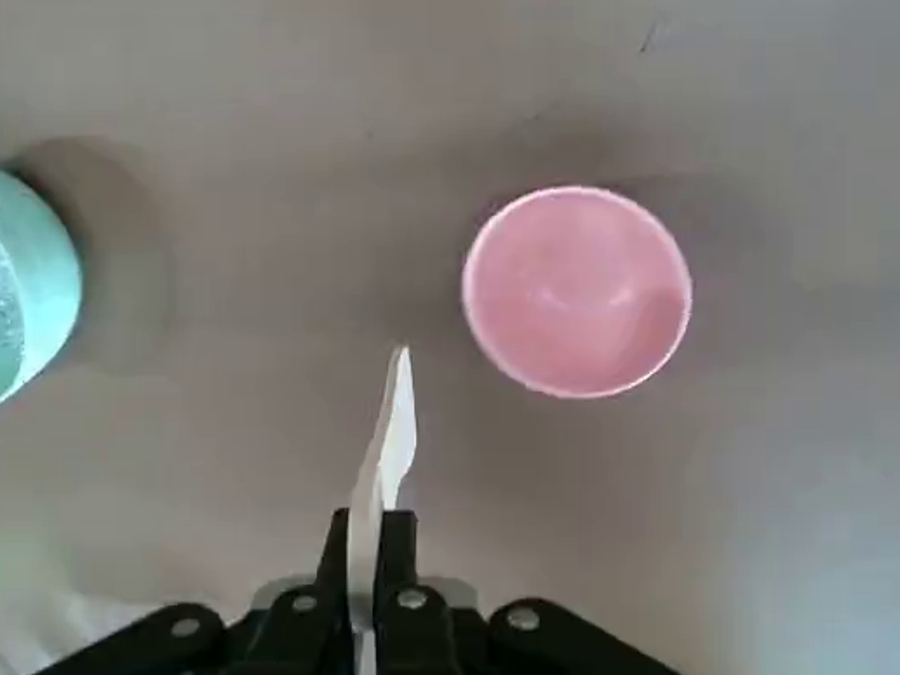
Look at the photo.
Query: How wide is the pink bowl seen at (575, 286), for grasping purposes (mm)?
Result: 119 millimeters
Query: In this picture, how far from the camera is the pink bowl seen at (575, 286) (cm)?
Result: I'd estimate 40.6 centimeters.
